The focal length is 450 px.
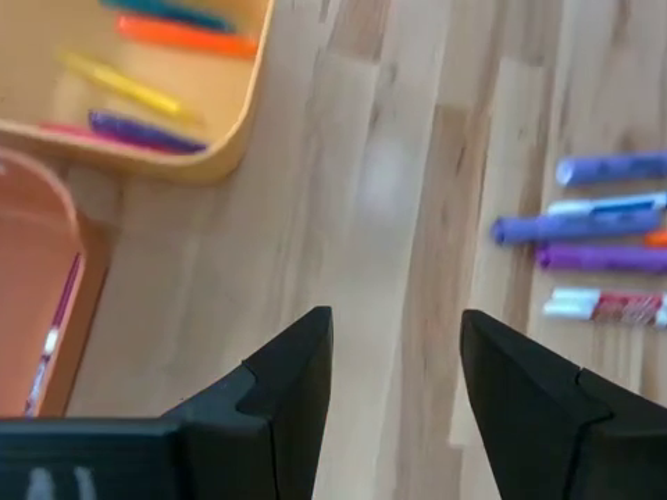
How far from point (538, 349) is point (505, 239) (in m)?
0.23

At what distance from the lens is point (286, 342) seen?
0.08 m

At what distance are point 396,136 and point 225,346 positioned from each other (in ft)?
0.59

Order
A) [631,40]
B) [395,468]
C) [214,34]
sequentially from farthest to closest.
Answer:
1. [631,40]
2. [214,34]
3. [395,468]

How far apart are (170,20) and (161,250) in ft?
0.50

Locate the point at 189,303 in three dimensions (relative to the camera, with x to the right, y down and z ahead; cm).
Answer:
(-8.8, 3.3, 28.4)

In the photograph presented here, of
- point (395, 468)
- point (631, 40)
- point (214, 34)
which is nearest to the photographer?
point (395, 468)

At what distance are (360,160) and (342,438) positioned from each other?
7.11 inches

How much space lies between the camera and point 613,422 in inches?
2.18

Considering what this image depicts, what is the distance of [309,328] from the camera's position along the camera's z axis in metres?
0.09

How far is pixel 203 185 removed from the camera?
297 mm

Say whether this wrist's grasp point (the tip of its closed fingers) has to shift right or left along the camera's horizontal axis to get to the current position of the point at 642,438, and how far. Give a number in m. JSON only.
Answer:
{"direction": "right", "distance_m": 0.017}

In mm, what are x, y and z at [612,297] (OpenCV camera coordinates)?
(193, 33, 297)

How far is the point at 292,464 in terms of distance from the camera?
0.221ft

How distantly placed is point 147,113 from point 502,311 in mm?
266

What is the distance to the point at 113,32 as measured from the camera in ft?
1.00

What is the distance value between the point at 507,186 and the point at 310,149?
0.14m

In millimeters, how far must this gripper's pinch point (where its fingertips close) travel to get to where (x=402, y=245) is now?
195

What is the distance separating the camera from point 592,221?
0.30m

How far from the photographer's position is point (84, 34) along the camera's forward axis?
0.30m

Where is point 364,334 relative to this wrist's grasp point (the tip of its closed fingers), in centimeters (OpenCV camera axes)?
(0.3, 3.4, 18.0)

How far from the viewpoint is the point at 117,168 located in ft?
0.93

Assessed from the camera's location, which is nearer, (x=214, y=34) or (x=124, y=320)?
(x=124, y=320)

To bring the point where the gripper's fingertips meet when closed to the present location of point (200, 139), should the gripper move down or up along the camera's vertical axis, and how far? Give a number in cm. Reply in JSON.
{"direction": "up", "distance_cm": 9.1}

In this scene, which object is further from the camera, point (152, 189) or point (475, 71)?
point (475, 71)

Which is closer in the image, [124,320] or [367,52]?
[124,320]

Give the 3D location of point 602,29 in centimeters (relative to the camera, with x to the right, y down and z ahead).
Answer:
(21.3, -17.4, 34.0)
